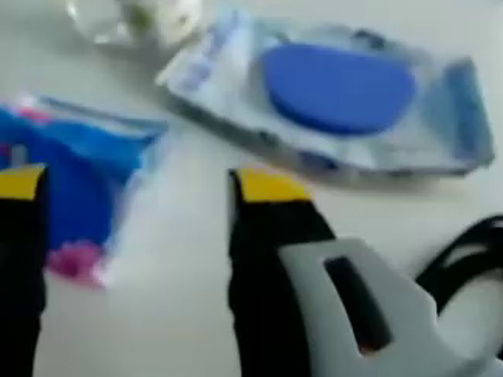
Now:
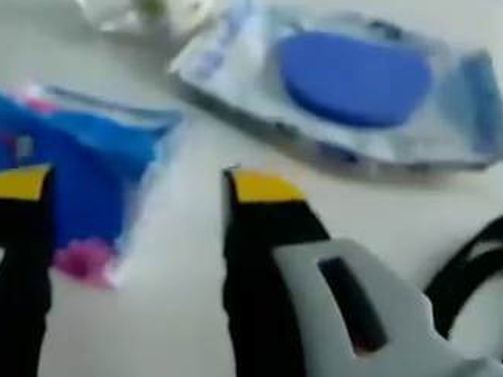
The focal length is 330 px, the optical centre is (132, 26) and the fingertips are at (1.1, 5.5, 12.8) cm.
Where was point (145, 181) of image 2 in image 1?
[131, 187]
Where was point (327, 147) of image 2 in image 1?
[308, 155]
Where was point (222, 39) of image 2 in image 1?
[207, 52]
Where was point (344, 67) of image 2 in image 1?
[328, 78]
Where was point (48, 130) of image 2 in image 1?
[42, 140]
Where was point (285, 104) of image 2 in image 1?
[269, 114]
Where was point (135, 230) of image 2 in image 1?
[122, 233]
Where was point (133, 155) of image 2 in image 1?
[121, 162]
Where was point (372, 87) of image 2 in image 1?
[355, 97]
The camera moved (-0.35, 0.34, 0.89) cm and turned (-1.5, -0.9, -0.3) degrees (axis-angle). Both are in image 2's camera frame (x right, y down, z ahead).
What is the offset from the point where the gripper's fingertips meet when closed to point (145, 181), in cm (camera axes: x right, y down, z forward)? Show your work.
Same point in image 1: (131, 187)
Lens distortion: large, but it mostly cancels out here
Without the rotation = (131, 187) rotated by (1.5, 0.9, 0.3) degrees = (135, 176)
Parallax in x = 135 - 145 = -10 px
Pixels from centre = 135 - 132 = 3 px
Depth = (focal length * move right - pixels from centre * move ahead) / parallax = (330 * (-0.35) - 3 * 0.89) / (-10) = (-115.5 - 2.67) / (-10) = -118.17 / (-10) = 11.8 cm
Right of the camera ≈ 0.5 cm
Down from the camera ≈ 6.0 cm
From the fingertips = (right, down, depth) - fingertips = (0.5, 6.0, 11.8) - (1.1, 5.5, 12.8) = (-0.6, 0.5, -1.0) cm
Between the fingers? yes
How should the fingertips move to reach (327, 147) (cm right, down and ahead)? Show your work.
Same point in image 1: (308, 155)
Lens distortion: too large to triangulate
Estimated depth ≈ 13.6 cm
Right of the camera ≈ 9.7 cm
Down from the camera ≈ 6.1 cm
From the fingertips = (right, down, depth) - fingertips = (9.7, 6.1, 13.6) - (1.1, 5.5, 12.8) = (8.6, 0.6, 0.8) cm
Between the fingers? no
